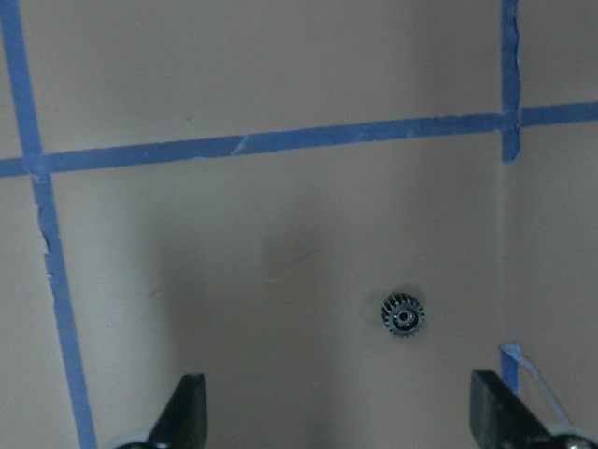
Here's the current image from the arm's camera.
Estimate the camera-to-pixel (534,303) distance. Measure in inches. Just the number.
9.4
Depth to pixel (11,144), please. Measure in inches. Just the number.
8.6
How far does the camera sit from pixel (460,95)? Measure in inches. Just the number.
8.6
